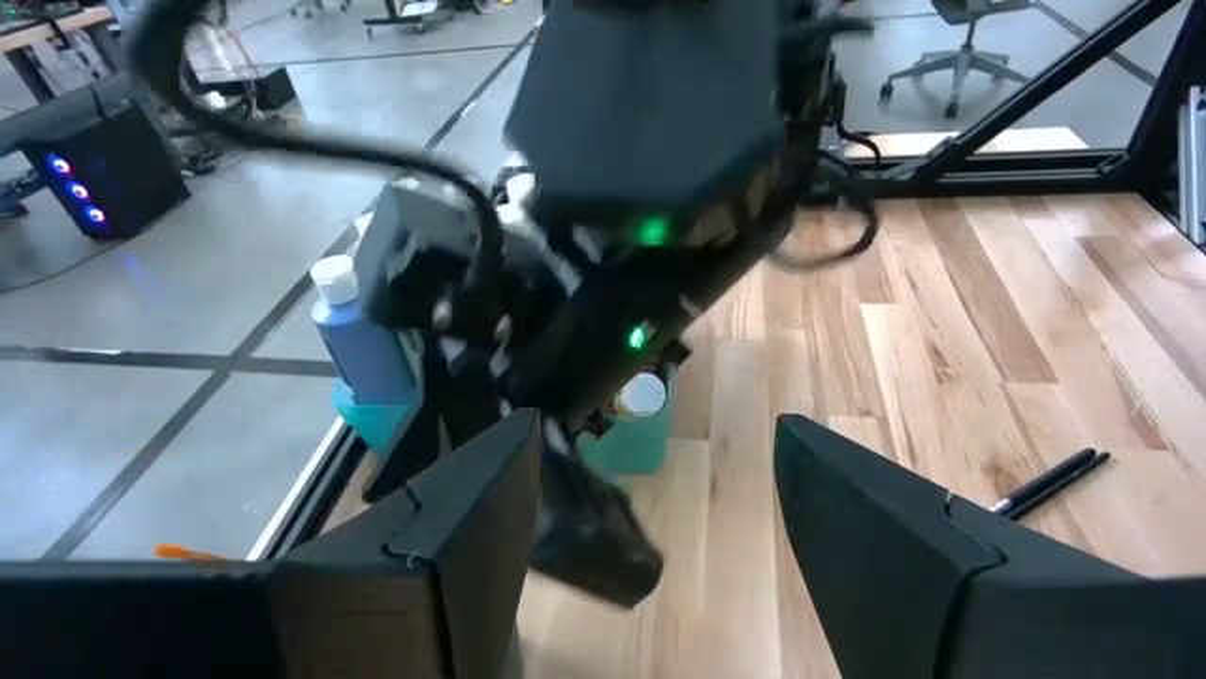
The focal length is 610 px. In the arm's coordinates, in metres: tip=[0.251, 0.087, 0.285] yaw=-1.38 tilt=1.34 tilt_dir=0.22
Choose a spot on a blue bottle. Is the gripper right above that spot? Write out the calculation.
Blue bottle: at (366, 349)
Spot straight below the gripper: below the picture
Error right in the picture: about -0.195 m
Error up in the picture: about 0.264 m
Picture right, in the arm's axes = (cos(yaw), sin(yaw)) = (cos(-1.38), sin(-1.38)) = (0.190, -0.982)
Picture up, in the arm's axes = (-sin(yaw), cos(yaw)) = (0.982, 0.190)
Move = error right * picture right + error up * picture up = -0.195 * (0.190, -0.982) + 0.264 * (0.982, 0.190) = (0.222, 0.242) m
New position = tip + move = (0.251, 0.087) + (0.222, 0.242) = (0.473, 0.329) m
Distance to move = sqrt(0.222^2 + 0.242^2) = 0.328 m
Lined up (within 0.02 m)? 0.328 >= 0.02, so no
